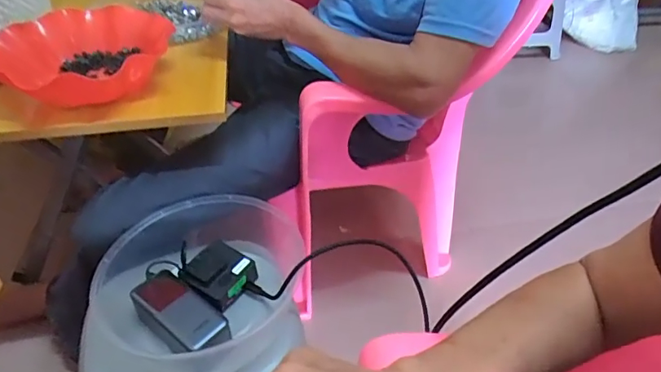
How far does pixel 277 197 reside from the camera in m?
0.79

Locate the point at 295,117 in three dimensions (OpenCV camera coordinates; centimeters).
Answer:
(-5.2, -10.4, 74.0)

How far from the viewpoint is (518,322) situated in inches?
12.38

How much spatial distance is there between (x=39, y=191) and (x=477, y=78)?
3.418 feet

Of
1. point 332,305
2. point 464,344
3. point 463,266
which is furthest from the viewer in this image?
point 463,266

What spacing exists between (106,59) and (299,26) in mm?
300

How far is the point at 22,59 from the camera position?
68.1 cm

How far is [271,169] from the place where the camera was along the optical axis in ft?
2.42

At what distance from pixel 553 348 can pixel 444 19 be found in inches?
17.04

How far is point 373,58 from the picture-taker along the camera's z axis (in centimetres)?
63.6

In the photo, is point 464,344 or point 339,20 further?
point 339,20

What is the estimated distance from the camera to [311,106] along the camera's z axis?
2.182 ft

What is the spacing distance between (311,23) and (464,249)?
32.09 inches

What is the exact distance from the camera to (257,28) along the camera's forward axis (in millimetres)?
716

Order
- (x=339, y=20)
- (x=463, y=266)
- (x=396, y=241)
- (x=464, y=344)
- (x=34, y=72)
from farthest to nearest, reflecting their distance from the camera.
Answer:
(x=463, y=266) → (x=396, y=241) → (x=339, y=20) → (x=34, y=72) → (x=464, y=344)

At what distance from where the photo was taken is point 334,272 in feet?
3.44

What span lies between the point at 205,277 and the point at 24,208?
774 mm

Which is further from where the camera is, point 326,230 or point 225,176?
point 326,230

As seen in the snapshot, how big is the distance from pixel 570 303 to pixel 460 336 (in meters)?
0.10

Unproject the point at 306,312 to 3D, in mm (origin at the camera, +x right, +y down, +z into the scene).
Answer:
(-46, 249, 984)

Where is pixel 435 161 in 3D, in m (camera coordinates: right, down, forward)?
(0.205, -0.047, 0.926)

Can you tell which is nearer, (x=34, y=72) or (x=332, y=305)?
(x=34, y=72)

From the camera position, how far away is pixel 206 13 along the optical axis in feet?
2.36
